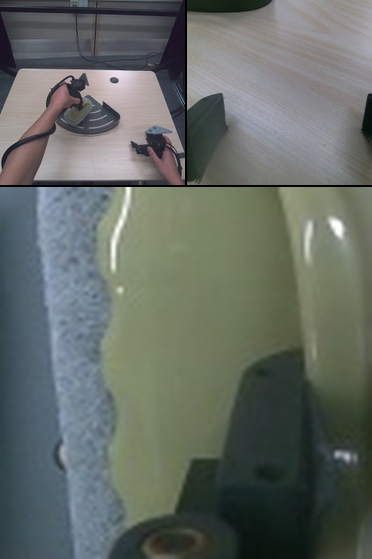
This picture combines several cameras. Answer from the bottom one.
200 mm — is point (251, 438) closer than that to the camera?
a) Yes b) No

a

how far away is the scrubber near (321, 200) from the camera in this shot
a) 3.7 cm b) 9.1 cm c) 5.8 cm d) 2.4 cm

b

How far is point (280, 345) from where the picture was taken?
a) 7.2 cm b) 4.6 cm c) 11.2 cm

c

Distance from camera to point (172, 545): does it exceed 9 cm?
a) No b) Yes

a

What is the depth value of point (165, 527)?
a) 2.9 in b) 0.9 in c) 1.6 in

a

